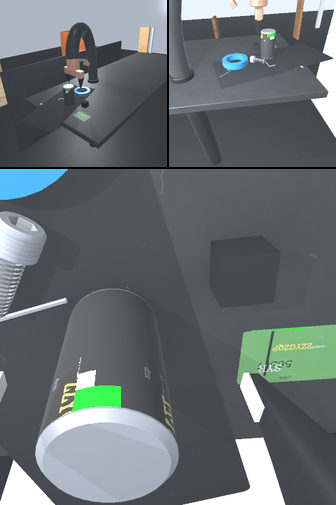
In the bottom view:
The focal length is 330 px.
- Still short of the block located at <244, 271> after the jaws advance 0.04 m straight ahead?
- yes
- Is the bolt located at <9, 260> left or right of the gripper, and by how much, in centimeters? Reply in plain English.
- In the left-right direction, the bolt located at <9, 260> is displaced from the claw by 6.6 cm left.
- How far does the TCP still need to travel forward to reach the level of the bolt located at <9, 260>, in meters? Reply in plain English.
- Along the tool axis, the bolt located at <9, 260> sits beyond the tool tip by 0.081 m.
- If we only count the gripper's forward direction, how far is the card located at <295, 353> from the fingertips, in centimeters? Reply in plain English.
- The card located at <295, 353> lies ahead of the gripper tips, along the gripper axis, by 11.0 cm.
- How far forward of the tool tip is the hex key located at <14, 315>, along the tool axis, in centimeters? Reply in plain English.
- Moving straight along its axis, the tool tip reaches the level of the hex key located at <14, 315> after 10.7 cm.
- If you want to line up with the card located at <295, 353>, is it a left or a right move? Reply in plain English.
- Relative to the gripper, the card located at <295, 353> is on the right.
